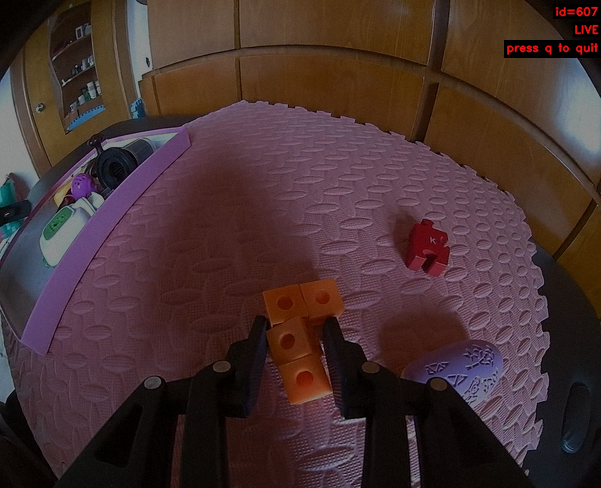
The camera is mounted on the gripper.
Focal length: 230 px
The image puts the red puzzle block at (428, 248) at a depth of 146 mm.
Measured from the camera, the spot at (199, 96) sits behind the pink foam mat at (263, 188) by 244 mm.
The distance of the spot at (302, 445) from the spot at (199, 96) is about 680 mm.
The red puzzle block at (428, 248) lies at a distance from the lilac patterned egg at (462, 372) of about 91 mm.
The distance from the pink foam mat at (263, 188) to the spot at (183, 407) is 184 mm.
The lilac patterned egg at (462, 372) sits 83 mm from the camera.
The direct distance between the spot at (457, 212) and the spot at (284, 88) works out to 374 mm.
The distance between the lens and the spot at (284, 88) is 351 mm.
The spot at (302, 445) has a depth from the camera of 88 mm.
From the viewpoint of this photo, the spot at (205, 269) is 148 mm away.
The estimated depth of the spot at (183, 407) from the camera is 62 mm.
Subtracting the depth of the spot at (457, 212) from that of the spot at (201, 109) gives 276 mm.
